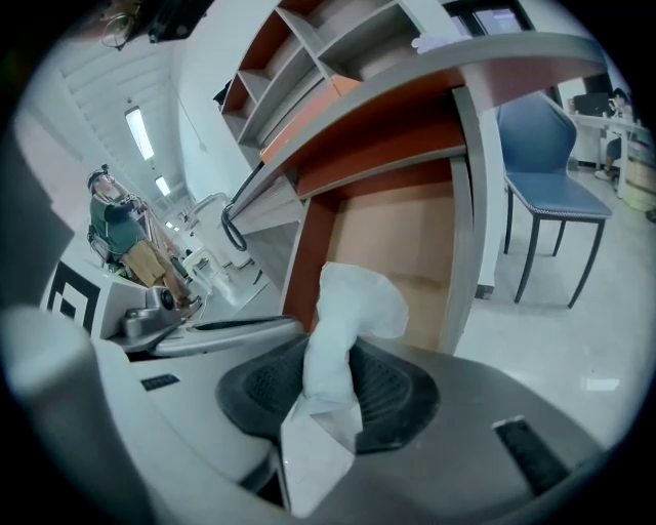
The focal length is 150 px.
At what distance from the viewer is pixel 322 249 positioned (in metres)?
0.242

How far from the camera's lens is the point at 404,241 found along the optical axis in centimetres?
16.7

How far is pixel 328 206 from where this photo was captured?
0.795 feet

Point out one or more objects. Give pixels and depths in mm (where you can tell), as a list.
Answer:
- open drawer (395, 240): 176 mm
- paper (349, 296)

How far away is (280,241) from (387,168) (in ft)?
2.780

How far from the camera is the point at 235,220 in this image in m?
0.530

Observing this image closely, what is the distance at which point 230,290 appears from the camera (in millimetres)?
1302

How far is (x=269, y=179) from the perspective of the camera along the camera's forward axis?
19.3cm

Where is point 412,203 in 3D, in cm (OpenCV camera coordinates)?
(10.4, -6.9, 16.7)

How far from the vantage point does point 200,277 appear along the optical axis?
1392 mm

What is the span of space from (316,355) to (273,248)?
2.839 feet

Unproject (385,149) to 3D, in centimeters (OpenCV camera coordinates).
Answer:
(5.4, -10.1, 11.7)

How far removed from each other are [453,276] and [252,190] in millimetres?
252

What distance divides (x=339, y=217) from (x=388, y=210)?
0.085m

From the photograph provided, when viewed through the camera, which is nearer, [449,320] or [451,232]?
[449,320]

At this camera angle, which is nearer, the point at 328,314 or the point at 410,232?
the point at 328,314

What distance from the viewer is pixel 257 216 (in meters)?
0.372
